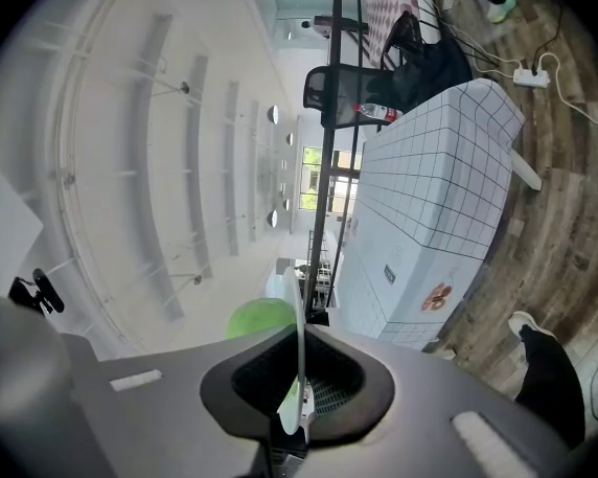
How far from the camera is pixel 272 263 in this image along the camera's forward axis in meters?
5.014

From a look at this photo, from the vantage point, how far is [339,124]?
82.3cm

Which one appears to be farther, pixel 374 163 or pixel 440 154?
pixel 374 163

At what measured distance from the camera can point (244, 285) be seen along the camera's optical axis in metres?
3.952

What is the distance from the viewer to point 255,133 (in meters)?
4.481

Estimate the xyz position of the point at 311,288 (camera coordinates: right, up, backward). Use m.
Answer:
(0.114, -0.471, -1.466)

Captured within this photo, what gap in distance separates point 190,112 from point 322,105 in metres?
3.433

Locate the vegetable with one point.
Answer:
(258, 316)

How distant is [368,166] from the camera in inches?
32.47

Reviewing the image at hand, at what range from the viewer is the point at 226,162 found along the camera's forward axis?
386.7cm

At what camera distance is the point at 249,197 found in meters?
5.029

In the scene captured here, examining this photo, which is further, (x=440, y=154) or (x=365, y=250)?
(x=365, y=250)

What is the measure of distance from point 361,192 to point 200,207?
3.365 meters

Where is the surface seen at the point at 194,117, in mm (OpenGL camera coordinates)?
(-2156, 2512, -2475)

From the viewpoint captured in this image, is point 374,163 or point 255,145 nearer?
point 374,163

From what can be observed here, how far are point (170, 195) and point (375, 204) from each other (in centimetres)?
338.0

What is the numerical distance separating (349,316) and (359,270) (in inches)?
12.15

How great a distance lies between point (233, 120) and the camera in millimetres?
3557
